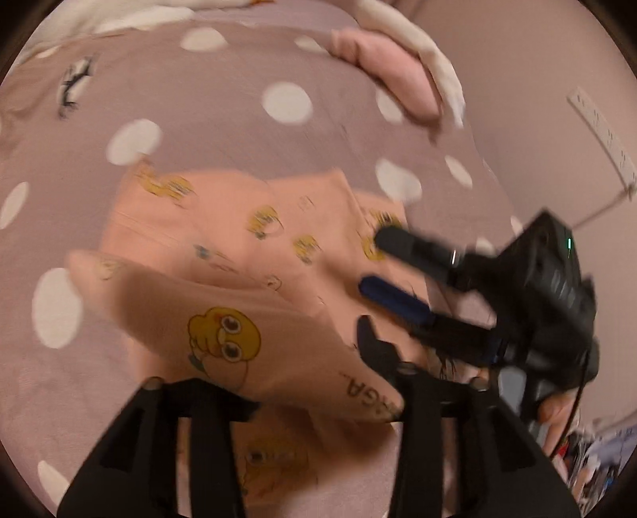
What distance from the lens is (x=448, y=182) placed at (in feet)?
1.106

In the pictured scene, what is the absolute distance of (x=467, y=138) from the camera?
0.464m

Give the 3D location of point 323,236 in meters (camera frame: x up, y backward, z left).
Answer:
(0.020, -0.208, -0.004)

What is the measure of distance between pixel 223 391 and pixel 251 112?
0.946 feet

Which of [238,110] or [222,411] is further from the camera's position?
[238,110]

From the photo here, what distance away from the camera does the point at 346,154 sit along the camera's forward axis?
27.3 cm

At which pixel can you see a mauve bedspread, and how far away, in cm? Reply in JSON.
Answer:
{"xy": [223, 120], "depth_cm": 23.1}

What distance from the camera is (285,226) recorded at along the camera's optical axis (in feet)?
0.648

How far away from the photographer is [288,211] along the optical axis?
20.5 centimetres

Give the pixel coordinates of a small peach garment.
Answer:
(239, 247)

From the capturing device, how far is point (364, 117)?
31.2cm

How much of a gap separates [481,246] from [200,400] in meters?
0.366

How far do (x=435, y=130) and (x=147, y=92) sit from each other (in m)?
0.483

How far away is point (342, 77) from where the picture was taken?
0.974 ft

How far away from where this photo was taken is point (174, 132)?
205mm

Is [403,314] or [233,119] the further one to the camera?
[233,119]

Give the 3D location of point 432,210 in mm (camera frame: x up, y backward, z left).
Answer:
(63, -285, -145)

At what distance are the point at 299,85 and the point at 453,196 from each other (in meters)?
0.275

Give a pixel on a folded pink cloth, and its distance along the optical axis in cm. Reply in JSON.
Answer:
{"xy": [394, 72], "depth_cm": 28.8}

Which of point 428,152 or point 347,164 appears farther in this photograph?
point 428,152
